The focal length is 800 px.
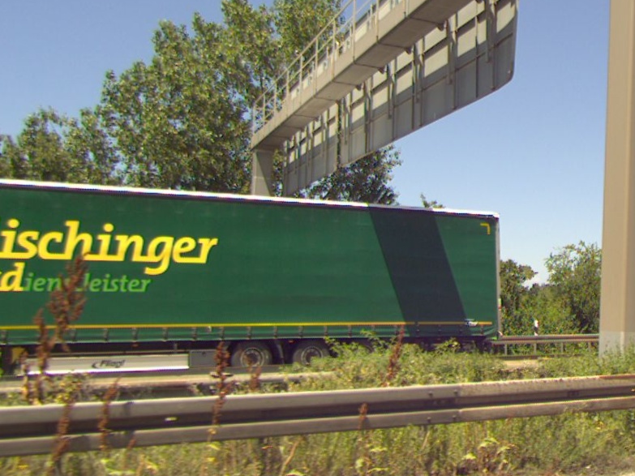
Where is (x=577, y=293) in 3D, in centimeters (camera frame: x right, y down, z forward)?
(1144, 233, 3399)

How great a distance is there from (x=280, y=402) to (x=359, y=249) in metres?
14.1

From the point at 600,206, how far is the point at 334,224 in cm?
1151

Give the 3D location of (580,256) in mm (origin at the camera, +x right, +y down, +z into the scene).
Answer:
(12000, 792, 35291)

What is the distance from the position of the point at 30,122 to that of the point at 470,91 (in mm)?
19026

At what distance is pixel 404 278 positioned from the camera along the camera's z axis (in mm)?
20185

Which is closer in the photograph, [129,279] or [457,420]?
[457,420]

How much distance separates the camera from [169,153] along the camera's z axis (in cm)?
2756

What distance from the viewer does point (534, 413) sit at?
6.92m

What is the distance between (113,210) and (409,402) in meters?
13.2

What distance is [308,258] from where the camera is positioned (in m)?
19.5

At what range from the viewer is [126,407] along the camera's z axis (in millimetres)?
5516

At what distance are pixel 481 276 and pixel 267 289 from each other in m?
5.72

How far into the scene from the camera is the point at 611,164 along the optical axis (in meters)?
8.47

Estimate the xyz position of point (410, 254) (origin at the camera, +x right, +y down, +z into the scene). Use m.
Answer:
(2.37, 0.39, 20.29)

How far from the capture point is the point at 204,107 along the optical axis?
30.3 m

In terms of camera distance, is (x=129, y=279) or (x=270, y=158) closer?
(x=129, y=279)

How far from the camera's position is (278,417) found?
19.2 feet

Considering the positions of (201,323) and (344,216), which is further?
(344,216)

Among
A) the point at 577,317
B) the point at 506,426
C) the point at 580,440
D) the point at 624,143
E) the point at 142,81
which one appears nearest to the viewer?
the point at 580,440

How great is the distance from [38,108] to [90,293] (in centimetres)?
1282

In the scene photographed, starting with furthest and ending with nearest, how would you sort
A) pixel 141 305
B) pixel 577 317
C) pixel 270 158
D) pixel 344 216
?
pixel 577 317, pixel 270 158, pixel 344 216, pixel 141 305

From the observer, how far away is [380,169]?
3270 centimetres
